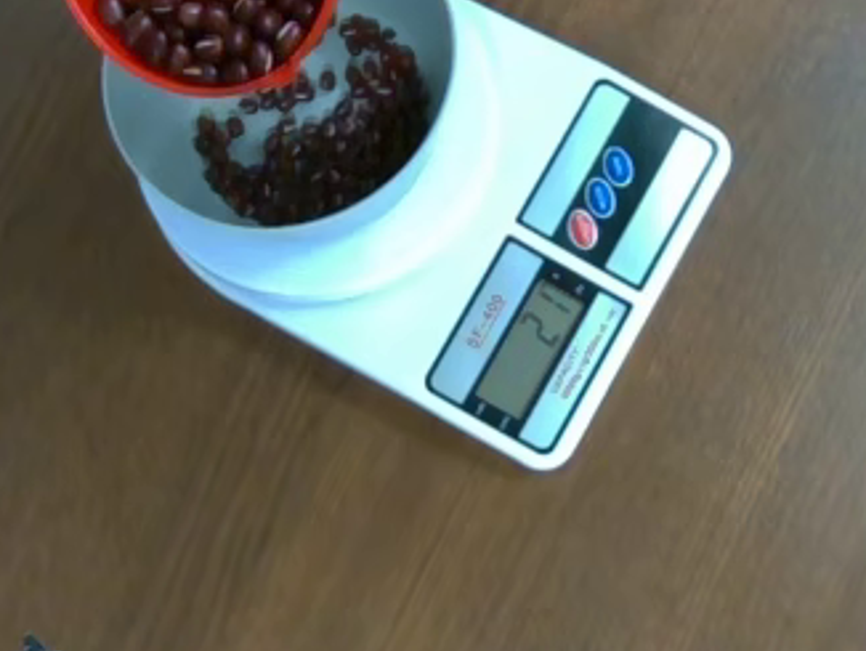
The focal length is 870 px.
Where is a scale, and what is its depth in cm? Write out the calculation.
Location: (476, 298)
Opposite edges: (334, 357), (518, 25)
Span in the image = sqrt((518 - 334)**2 + (357 - 25)**2) = 380 px
Real span ~ 15.3 cm
Distance from the camera = focal length * real span / span in the image = 870 * 15.3 / 380 = 35.0 cm
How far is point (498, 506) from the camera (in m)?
0.344
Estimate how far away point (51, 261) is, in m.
0.375
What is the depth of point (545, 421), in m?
0.331
